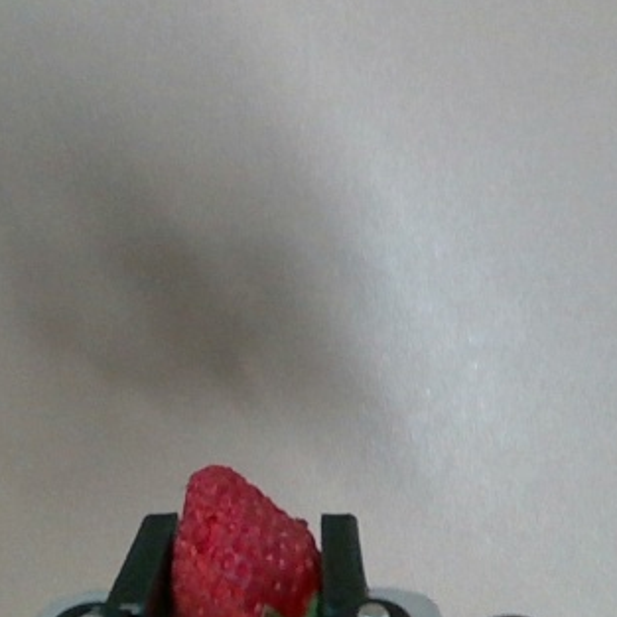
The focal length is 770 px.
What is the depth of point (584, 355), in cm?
24.6
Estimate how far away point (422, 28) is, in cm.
23.8
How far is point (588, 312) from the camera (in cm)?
24.5
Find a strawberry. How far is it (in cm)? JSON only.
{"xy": [245, 560], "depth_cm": 13.4}
